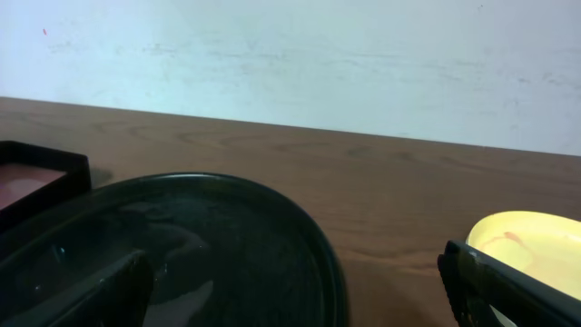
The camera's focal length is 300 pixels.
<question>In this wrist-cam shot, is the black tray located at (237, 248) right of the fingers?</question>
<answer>No</answer>
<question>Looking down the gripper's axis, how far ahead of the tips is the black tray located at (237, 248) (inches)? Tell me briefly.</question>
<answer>7.0 inches forward.</answer>
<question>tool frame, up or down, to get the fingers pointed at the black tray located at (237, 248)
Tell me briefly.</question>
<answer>Go down.</answer>
